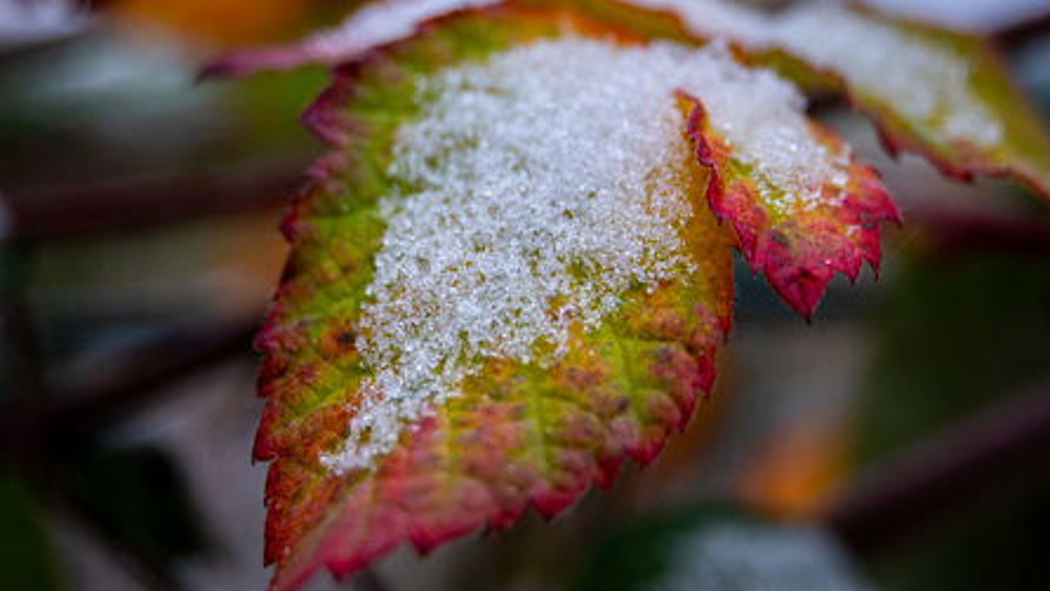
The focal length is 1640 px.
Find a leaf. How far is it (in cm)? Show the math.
Location: (794, 213)
Opposite edges: (681, 109), (876, 267)
Size in pixels = sqrt((876 - 681)^2 + (267 - 109)^2) = 251 px
True size: about 2.2 cm
Depth = focal length * true size / size in pixels = 1640 * 2.2 / 251 = 14.4 cm
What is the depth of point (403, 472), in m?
0.136
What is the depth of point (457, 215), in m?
0.150
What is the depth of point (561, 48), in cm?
16.4
